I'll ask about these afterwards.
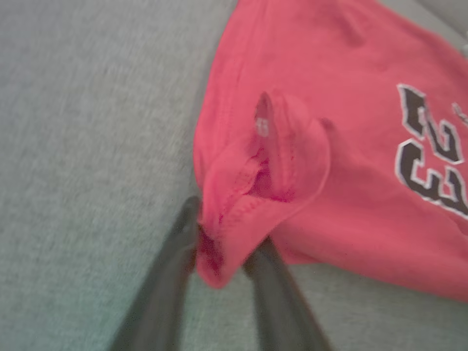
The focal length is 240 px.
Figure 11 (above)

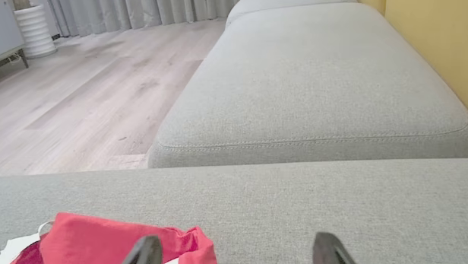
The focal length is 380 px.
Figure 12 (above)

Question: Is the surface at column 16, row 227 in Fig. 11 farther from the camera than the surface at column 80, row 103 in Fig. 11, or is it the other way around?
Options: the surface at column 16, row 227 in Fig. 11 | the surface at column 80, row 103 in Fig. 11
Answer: the surface at column 80, row 103 in Fig. 11

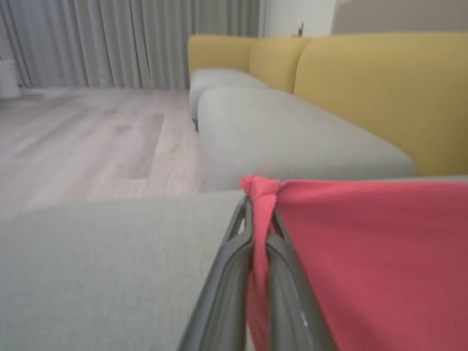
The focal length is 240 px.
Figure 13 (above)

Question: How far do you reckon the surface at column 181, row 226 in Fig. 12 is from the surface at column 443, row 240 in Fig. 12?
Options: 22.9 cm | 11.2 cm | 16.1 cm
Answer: 22.9 cm

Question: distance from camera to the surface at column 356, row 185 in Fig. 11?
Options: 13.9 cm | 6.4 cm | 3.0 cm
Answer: 13.9 cm

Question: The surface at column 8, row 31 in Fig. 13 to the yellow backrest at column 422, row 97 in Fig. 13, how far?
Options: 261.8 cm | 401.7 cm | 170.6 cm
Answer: 401.7 cm

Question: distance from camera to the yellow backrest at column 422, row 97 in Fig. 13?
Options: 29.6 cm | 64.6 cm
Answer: 64.6 cm

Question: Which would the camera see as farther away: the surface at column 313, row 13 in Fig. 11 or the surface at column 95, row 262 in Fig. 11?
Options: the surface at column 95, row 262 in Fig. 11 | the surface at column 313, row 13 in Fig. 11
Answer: the surface at column 313, row 13 in Fig. 11

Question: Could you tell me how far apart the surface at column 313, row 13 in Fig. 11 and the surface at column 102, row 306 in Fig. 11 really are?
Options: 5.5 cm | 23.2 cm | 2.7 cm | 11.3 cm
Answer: 23.2 cm

